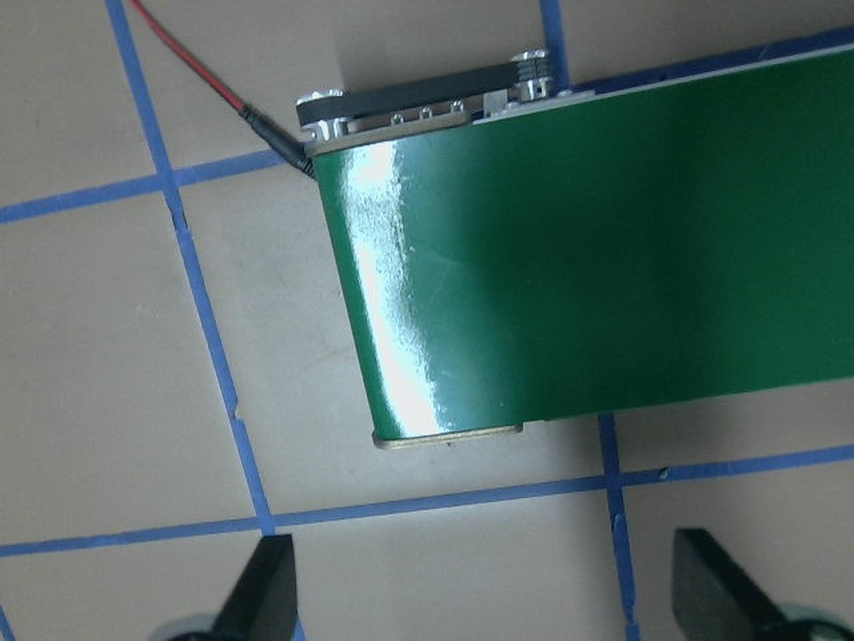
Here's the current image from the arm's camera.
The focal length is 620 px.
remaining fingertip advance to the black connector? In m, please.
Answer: 0.215 m
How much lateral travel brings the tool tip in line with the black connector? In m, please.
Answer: left: 0.095 m
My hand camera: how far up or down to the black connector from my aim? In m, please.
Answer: up: 0.134 m
